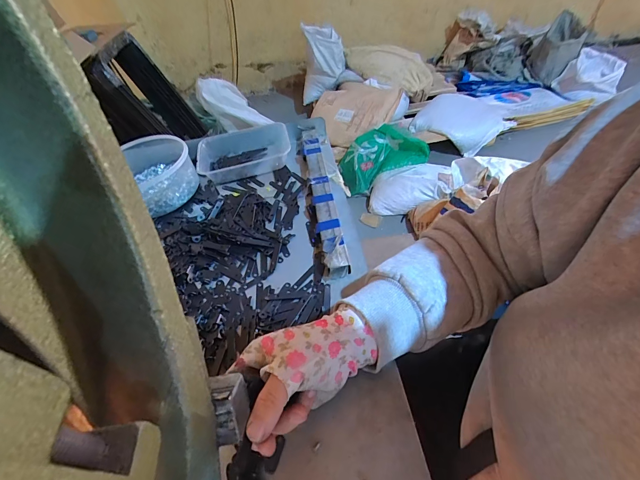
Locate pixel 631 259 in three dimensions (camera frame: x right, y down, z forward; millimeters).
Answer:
(186, 12, 190)

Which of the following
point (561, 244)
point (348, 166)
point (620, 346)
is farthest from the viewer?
point (348, 166)

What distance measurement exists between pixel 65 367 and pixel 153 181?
512 mm

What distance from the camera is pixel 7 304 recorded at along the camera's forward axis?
84 mm

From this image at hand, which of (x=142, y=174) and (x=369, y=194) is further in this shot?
(x=369, y=194)

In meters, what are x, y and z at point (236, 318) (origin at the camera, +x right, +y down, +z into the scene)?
(-0.099, 0.093, 0.377)

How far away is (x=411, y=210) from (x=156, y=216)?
1278mm

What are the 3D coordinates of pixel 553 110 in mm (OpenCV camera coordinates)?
(1431, -791, 1943)

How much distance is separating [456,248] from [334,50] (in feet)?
7.191

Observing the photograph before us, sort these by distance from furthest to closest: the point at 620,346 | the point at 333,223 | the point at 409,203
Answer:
1. the point at 409,203
2. the point at 333,223
3. the point at 620,346

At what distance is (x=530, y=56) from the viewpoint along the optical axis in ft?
7.337

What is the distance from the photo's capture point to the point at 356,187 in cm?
174.4

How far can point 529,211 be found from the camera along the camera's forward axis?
272 mm

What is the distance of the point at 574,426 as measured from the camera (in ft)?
0.701

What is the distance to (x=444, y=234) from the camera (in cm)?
33.7

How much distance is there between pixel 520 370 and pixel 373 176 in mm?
1556

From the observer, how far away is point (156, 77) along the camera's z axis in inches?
58.13

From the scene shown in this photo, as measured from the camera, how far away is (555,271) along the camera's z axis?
0.849 ft

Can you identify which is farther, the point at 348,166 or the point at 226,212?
the point at 348,166

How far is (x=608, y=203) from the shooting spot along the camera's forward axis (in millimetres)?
208

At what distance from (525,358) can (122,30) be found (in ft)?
5.787

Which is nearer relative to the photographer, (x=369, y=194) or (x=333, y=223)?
(x=333, y=223)
